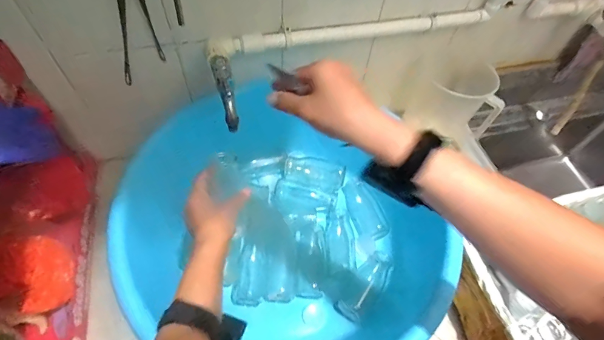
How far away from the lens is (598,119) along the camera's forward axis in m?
1.050

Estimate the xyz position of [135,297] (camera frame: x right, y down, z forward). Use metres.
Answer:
(-0.238, 0.182, 0.491)

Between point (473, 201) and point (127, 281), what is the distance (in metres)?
0.465

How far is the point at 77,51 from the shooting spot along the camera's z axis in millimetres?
604

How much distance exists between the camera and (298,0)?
64.2cm

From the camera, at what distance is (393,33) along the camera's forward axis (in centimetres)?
71.9

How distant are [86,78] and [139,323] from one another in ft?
1.508

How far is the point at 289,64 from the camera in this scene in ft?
2.366

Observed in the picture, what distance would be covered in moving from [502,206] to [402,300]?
44.9 cm

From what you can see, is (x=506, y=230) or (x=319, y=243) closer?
(x=506, y=230)

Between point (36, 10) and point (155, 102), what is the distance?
9.44 inches

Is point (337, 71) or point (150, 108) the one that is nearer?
point (337, 71)

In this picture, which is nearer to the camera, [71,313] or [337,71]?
[337,71]

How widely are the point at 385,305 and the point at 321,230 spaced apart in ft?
0.637

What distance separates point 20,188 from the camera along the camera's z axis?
61.7 cm

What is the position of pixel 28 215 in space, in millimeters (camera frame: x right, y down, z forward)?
(-497, 82, 624)

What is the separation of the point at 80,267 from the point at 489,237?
0.707m

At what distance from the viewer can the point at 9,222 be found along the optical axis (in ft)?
1.973

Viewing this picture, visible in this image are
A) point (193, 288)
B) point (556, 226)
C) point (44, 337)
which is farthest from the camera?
point (44, 337)

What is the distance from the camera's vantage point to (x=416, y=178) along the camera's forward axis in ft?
1.019

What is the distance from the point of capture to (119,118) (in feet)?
2.399

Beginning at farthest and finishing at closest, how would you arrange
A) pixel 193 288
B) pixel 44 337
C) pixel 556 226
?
pixel 44 337 → pixel 193 288 → pixel 556 226

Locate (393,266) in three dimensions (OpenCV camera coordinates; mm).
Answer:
(189, 198, 707)
